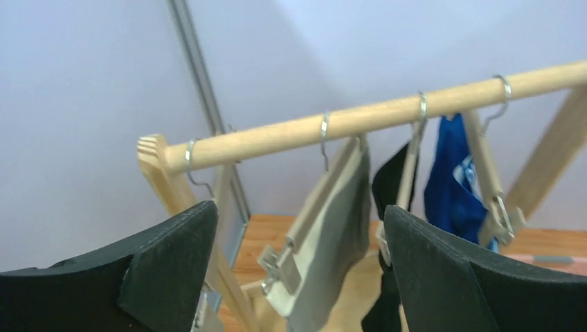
Query: Looking at this photo, is the surface at (423,235) farther from the camera than the surface at (340,77)?
Result: No.
Query: Does the surface at (51,241) lie farther from the camera than the surface at (290,192)?
Result: No.
Query: How far is the surface at (410,223) from where the picture was taken (millimeters)? Roughly is fine.
Result: 111
